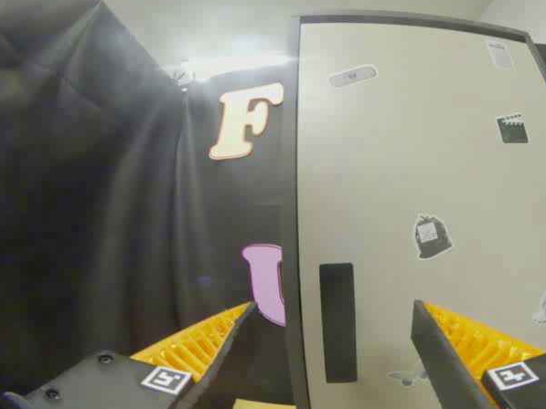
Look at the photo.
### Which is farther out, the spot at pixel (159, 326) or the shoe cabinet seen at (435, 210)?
The spot at pixel (159, 326).

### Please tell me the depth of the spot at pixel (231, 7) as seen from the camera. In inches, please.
Approximately 61 inches.

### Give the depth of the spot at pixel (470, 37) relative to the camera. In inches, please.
Approximately 10 inches.

